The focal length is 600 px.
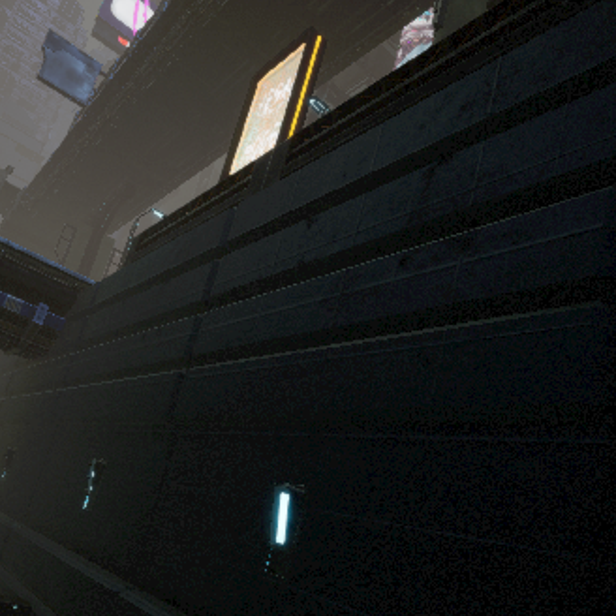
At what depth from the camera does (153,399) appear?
29.7 ft

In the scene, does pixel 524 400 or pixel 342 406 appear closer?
pixel 524 400

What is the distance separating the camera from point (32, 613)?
30.2 ft

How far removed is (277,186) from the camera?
8.80 m

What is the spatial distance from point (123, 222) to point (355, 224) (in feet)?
114

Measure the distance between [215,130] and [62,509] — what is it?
20009mm

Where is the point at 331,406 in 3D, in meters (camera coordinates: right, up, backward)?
(0.22, -0.97, -5.78)

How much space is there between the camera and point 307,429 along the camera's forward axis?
6251 millimetres

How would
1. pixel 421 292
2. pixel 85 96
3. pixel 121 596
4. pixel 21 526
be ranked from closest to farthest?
pixel 421 292 → pixel 121 596 → pixel 21 526 → pixel 85 96

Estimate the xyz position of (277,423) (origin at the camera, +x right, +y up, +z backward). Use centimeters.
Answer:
(-35, -130, -657)

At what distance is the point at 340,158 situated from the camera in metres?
7.73

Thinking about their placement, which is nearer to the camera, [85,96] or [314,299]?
[314,299]

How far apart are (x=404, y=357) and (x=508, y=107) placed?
2420mm

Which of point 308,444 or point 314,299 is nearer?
point 308,444

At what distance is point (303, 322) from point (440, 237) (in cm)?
174

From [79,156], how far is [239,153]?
1896cm

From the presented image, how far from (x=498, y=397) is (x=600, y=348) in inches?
28.5

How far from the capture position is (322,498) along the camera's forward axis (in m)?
5.62

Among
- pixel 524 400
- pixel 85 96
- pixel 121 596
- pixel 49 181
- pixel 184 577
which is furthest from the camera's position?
pixel 49 181

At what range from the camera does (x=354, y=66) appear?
118ft

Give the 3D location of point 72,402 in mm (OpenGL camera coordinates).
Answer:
(-4978, -2009, -12132)

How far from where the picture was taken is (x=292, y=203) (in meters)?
8.23

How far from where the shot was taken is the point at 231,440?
23.8ft
